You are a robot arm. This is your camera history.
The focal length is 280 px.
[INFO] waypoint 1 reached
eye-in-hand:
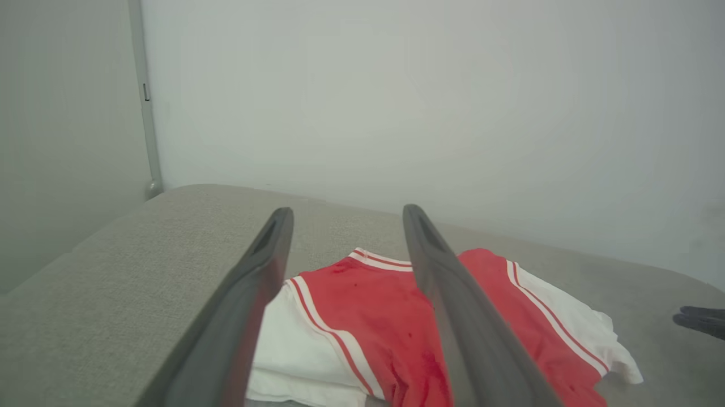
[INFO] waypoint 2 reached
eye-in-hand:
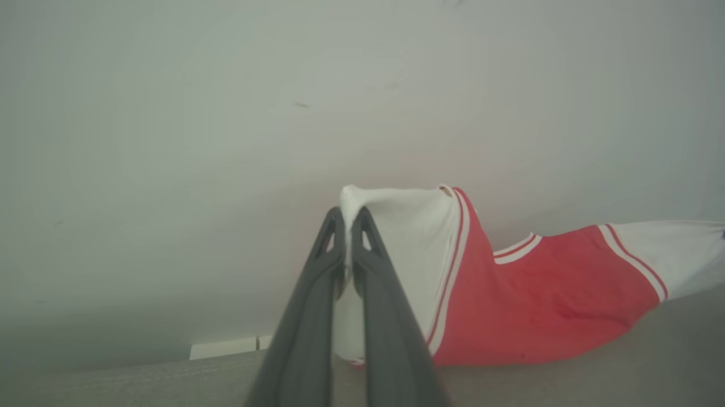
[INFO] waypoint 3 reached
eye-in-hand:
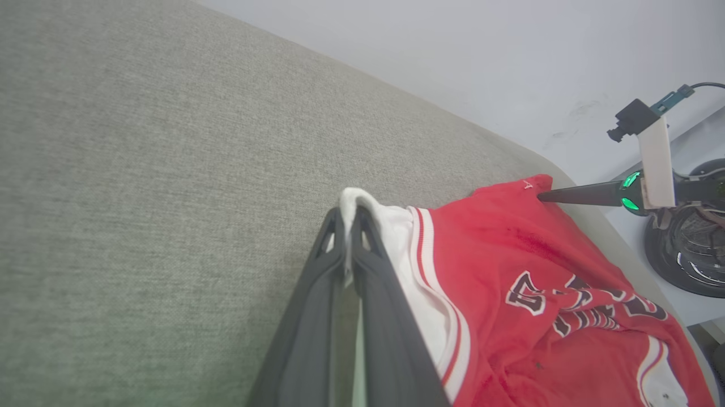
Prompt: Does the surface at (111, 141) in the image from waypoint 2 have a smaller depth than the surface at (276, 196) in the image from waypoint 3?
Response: No

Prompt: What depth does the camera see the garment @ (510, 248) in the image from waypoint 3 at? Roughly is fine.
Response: Approximately 232 millimetres

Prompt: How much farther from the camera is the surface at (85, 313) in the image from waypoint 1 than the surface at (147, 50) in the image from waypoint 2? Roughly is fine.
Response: 42 millimetres

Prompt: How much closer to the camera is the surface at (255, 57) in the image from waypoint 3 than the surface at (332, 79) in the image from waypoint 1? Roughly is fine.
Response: 325 millimetres

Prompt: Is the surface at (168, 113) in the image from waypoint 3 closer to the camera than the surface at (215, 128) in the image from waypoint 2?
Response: Yes

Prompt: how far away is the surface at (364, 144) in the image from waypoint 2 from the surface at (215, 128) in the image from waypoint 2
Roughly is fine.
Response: Approximately 123 millimetres

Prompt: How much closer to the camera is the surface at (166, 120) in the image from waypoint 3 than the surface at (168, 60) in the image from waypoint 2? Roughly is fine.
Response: 40 millimetres

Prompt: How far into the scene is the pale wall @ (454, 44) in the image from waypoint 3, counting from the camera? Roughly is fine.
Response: Approximately 535 millimetres

